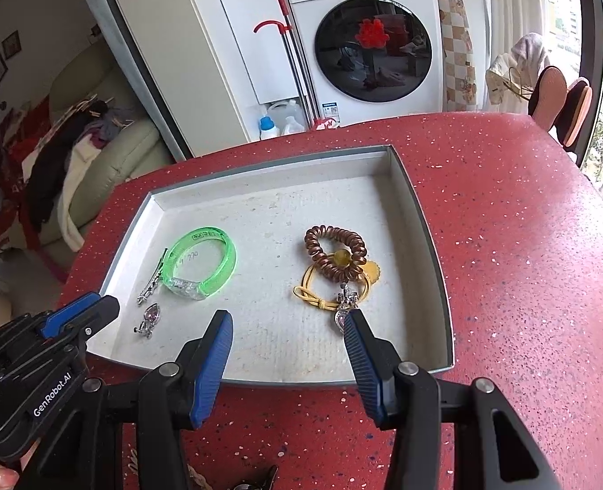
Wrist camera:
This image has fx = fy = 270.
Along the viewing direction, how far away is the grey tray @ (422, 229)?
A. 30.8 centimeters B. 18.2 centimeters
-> B.
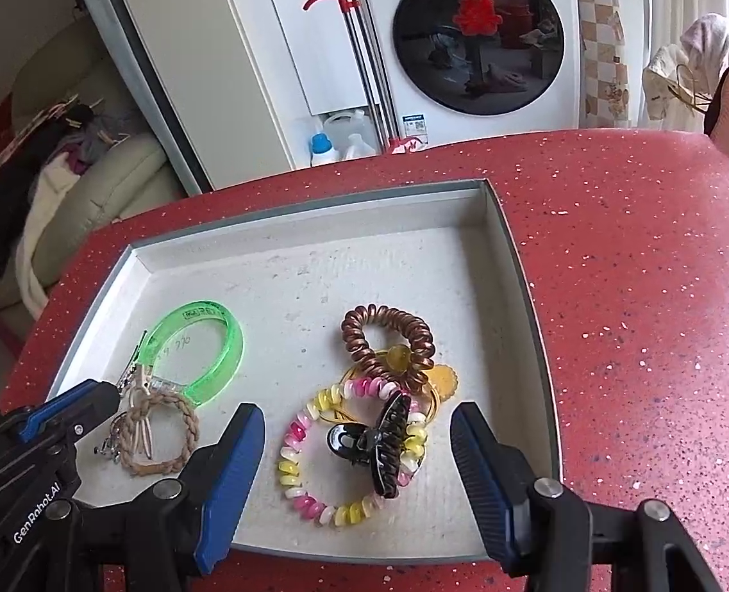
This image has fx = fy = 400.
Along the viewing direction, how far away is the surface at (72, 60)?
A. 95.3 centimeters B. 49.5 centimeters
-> A.
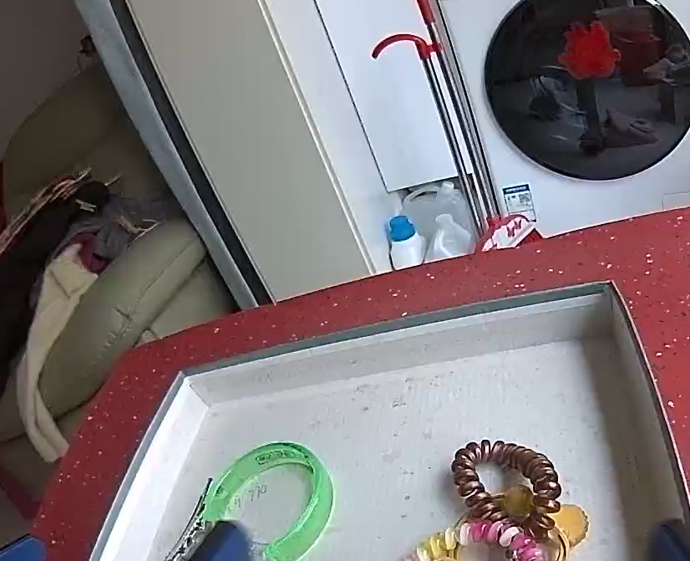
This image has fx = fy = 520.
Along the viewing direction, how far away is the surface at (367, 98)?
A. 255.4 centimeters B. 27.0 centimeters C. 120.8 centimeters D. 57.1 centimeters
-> C.
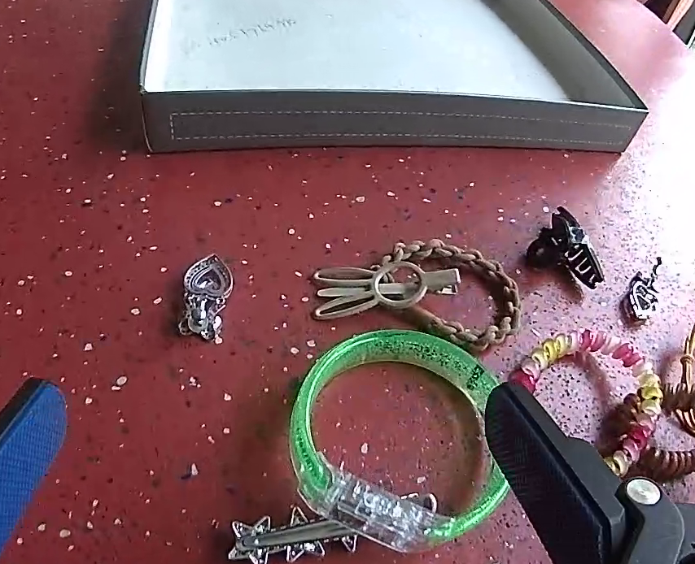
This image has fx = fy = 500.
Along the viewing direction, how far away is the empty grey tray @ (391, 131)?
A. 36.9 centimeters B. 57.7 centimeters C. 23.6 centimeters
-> C.
